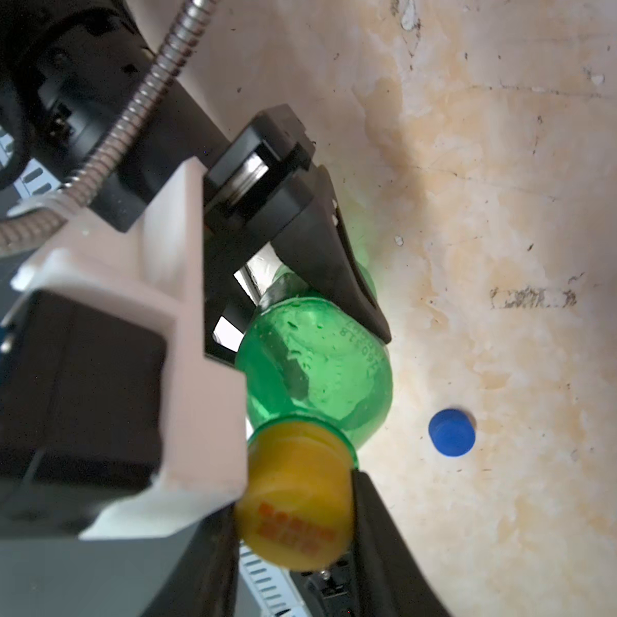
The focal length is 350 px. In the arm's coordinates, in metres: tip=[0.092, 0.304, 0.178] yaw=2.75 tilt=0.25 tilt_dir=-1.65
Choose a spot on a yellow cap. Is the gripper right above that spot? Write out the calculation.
Yellow cap: pixel (295, 512)
Spot straight below the gripper: (315, 320)
Gap right in the image ≈ 0.000 m
Gap up in the image ≈ 0.010 m (measured in the arm's xy plane; from this camera angle, the point appears below the landing spot)
Image right, in the arm's axes = (cos(yaw), sin(yaw)) = (cos(2.75), sin(2.75)) = (-0.924, 0.382)
Image up, in the arm's axes = (-sin(yaw), cos(yaw)) = (-0.382, -0.924)
Move = gap right × image right + gap up × image up = 0.000 × (-0.924, 0.382) + 0.010 × (-0.382, -0.924) = (-0.004, -0.009) m
New position = tip + move = (0.092, 0.304) + (-0.004, -0.009) = (0.088, 0.295) m
Distance to move = √((-0.004)² + (-0.009)²) = 0.010 m
Lined up (within 0.02 m)? 0.010 < 0.02, so yes
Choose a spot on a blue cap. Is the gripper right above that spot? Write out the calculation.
Blue cap: pixel (452, 433)
Spot straight below the gripper: (315, 320)
Gap right in the image ≈ 0.106 m
Gap up in the image ≈ -0.078 m
Image right, in the arm's axes = (cos(yaw), sin(yaw)) = (cos(2.75), sin(2.75)) = (-0.924, 0.382)
Image up, in the arm's axes = (-sin(yaw), cos(yaw)) = (-0.382, -0.924)
Move = gap right × image right + gap up × image up = 0.106 × (-0.924, 0.382) + (-0.078) × (-0.382, -0.924) = (-0.068, 0.113) m
New position = tip + move = (0.092, 0.304) + (-0.068, 0.113) = (0.024, 0.417) m
Distance to move = √((-0.068)² + 0.113²) = 0.132 m
Lined up (within 0.02 m)? 0.132 ≥ 0.02, so no
